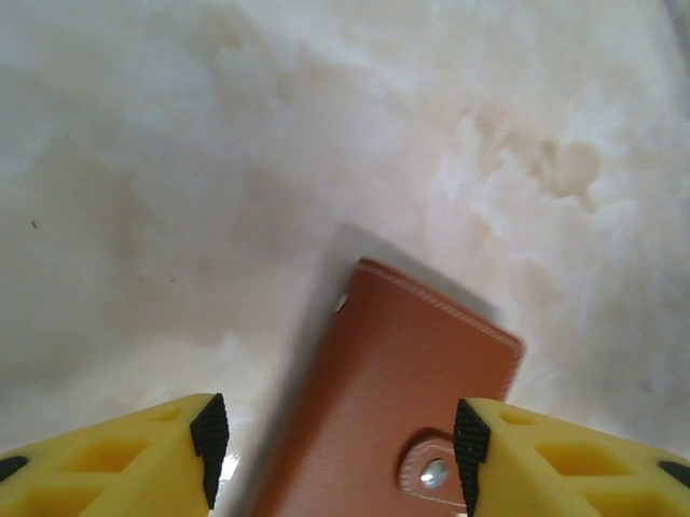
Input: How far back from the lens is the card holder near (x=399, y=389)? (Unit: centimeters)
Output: Roughly 13.1 centimeters.
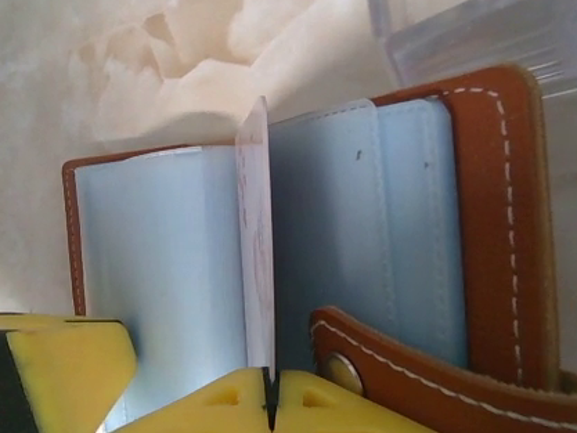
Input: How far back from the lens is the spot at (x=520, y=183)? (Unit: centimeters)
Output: Roughly 7.9 centimeters.
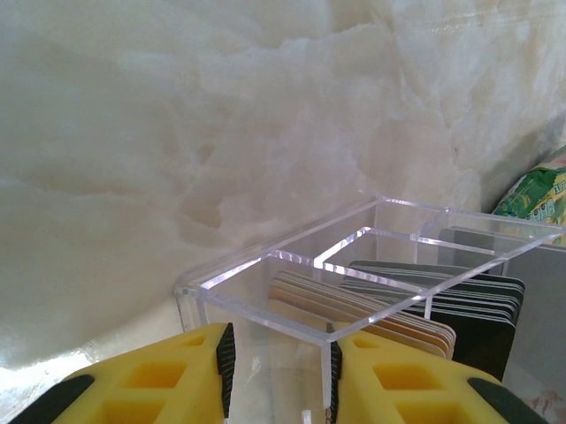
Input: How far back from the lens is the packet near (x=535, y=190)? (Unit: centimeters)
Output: Roughly 22.6 centimeters.
